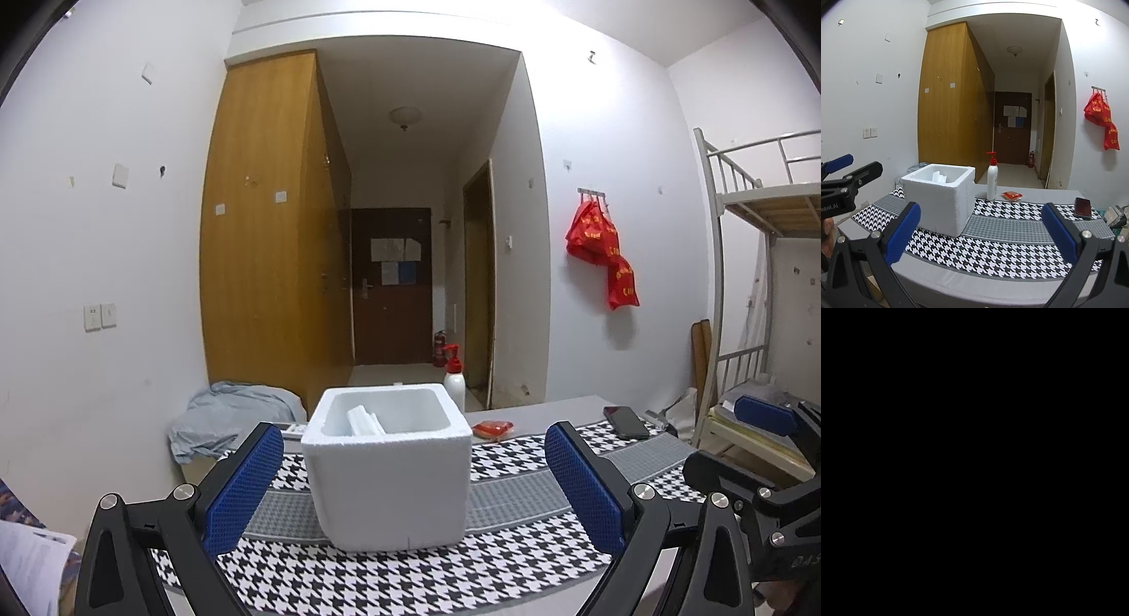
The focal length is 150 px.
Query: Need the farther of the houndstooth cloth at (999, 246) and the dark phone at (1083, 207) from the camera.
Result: dark phone
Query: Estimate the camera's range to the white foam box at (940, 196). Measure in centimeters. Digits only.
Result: 33.8
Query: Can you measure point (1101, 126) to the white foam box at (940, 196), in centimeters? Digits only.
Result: 165.0
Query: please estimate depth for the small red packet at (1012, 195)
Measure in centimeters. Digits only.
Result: 57.4
